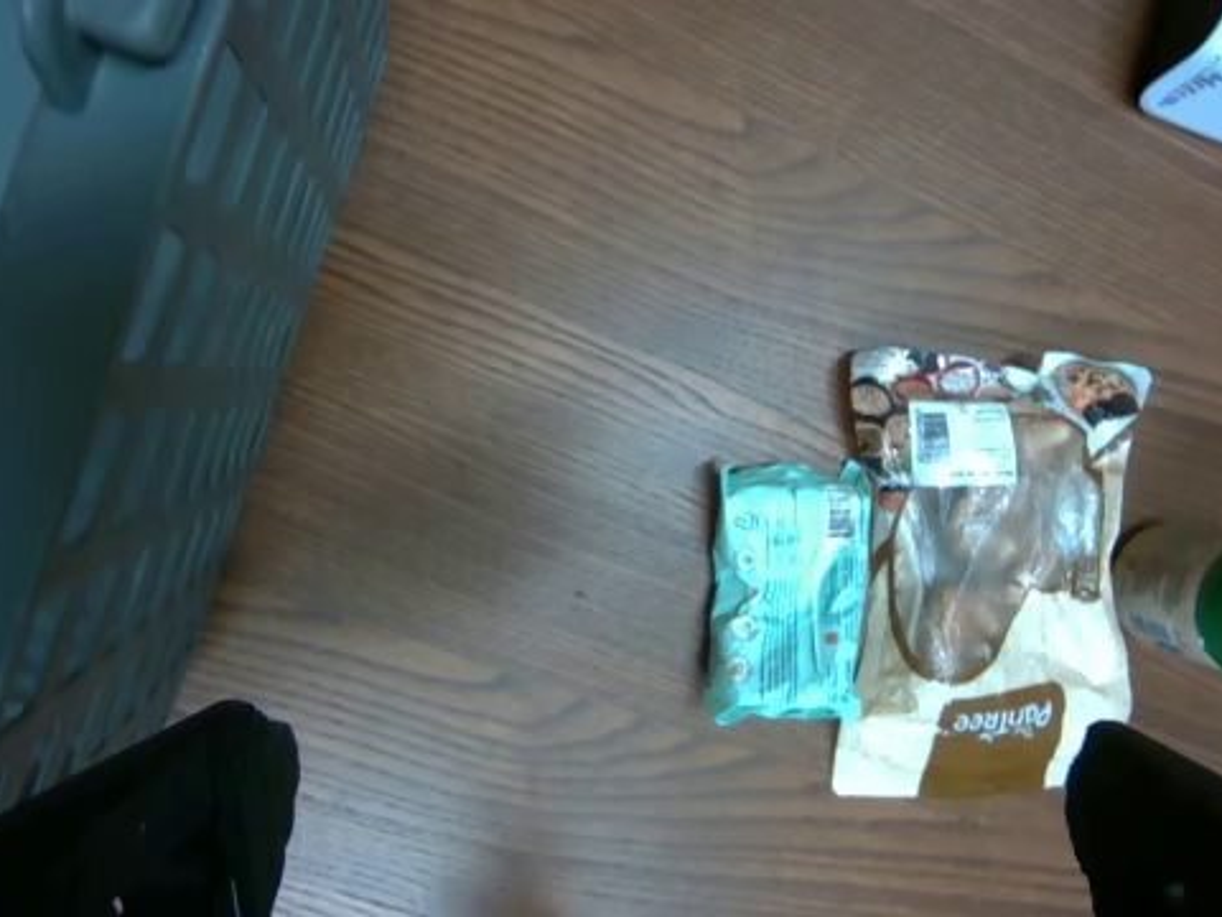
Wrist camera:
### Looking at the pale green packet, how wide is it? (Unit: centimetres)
6.9 centimeters

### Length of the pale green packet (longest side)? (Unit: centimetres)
11.5 centimeters

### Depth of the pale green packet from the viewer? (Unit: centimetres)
38.2 centimeters

